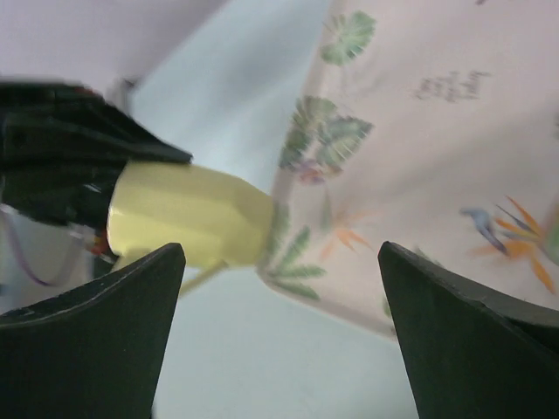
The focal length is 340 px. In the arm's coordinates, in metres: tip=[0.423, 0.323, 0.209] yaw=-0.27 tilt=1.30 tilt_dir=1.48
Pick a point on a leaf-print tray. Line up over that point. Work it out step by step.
Leaf-print tray: at (395, 156)
Spot straight below the gripper: (399, 295)
Offset right in the image: about 0.013 m
Offset up in the image: about 0.130 m
Image right, in the arm's axes = (cos(yaw), sin(yaw)) = (cos(-0.27), sin(-0.27)) = (0.964, -0.267)
Image up, in the arm's axes = (-sin(yaw), cos(yaw)) = (0.267, 0.964)
Move = offset right * image right + offset up * image up = 0.013 * (0.964, -0.267) + 0.130 * (0.267, 0.964) = (0.047, 0.122) m
Goal = tip + move = (0.423, 0.323) + (0.047, 0.122) = (0.470, 0.445) m
Length of the move = sqrt(0.047^2 + 0.122^2) = 0.131 m
Lined up before the move (within 0.02 m)? 0.131 >= 0.02, so no
